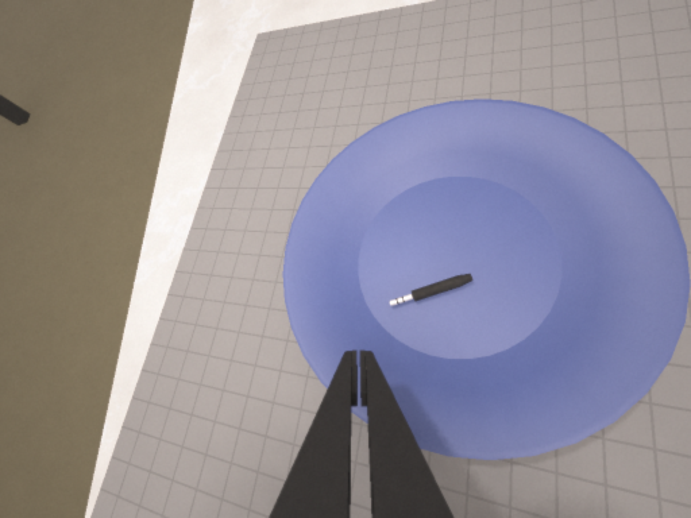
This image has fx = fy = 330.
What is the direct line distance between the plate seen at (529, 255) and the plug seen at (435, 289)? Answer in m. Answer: 0.055
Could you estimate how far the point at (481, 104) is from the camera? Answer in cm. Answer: 20.2
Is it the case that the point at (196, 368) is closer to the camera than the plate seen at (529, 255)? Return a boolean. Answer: false
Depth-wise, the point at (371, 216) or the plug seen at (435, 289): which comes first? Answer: plug seen at (435, 289)
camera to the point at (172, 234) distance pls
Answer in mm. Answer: 277
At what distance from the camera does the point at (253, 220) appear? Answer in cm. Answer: 25.4
